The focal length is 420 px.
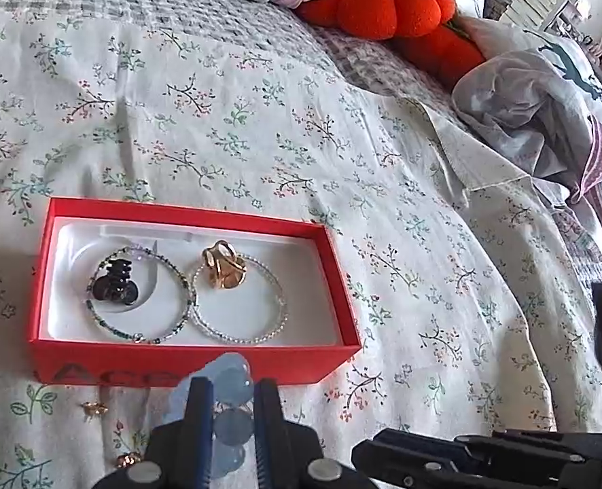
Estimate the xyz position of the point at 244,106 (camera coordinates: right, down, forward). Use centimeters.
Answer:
(-6.0, -15.7, 45.4)

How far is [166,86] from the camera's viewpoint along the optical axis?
1.341ft

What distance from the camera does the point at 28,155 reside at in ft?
0.92

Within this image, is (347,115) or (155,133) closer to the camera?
(155,133)

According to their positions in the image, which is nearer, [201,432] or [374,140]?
[201,432]

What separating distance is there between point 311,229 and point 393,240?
0.16 metres

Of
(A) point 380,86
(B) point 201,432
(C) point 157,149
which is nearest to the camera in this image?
(B) point 201,432

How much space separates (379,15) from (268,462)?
2.776 feet

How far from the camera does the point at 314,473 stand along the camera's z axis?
7.4 cm

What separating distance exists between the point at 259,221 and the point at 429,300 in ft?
0.69

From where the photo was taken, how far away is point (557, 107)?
652mm

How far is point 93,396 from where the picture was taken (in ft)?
0.67

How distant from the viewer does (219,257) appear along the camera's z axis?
0.787ft

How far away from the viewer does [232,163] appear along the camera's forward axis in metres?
0.38

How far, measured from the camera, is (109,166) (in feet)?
1.01

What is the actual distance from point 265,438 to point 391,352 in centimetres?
26.1

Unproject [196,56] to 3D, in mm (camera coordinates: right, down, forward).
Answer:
(-111, -217, 432)

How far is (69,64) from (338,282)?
0.34 m

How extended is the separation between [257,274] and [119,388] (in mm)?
110

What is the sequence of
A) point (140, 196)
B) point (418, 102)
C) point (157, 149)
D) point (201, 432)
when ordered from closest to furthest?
point (201, 432), point (140, 196), point (157, 149), point (418, 102)

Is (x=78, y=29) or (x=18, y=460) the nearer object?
(x=18, y=460)

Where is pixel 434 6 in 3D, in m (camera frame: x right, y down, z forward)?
(0.299, -0.501, 0.751)

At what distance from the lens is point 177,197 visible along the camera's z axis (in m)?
0.32
